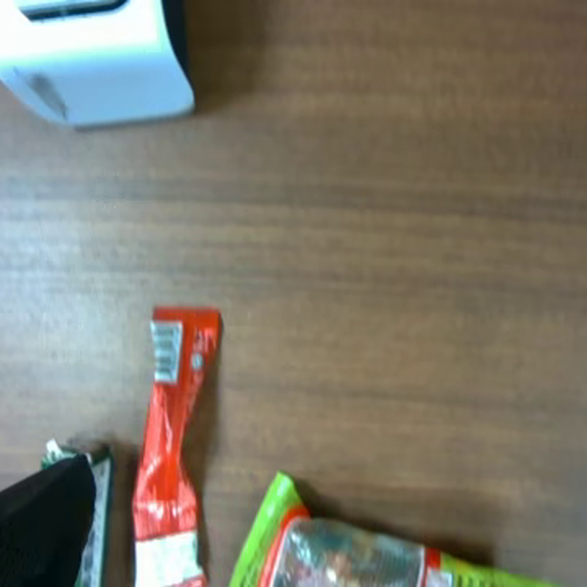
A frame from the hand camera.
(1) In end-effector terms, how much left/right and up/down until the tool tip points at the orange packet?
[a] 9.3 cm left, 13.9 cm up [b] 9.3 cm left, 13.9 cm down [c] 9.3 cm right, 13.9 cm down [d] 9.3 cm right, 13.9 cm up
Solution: b
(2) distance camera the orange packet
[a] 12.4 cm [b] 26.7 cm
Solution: b
